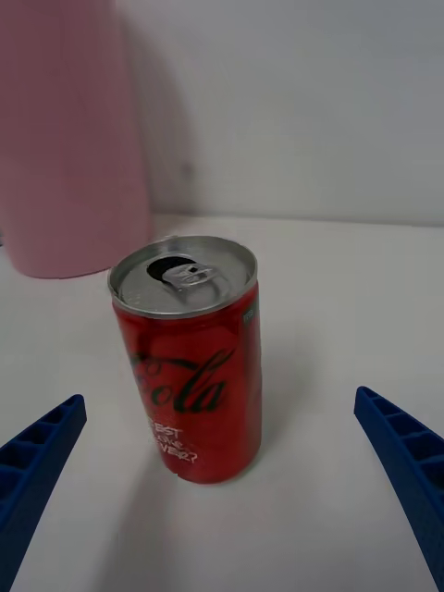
what depth is the spot at pixel x=38, y=573 at
Use inches. Digits only.
5.7
Compute the depth difference, the spot at pixel x=110, y=177 minus the spot at pixel x=103, y=329. Use inches. Digits only.
1.8
Find the depth of the spot at pixel x=201, y=363. Use inches. Digits only.
4.7
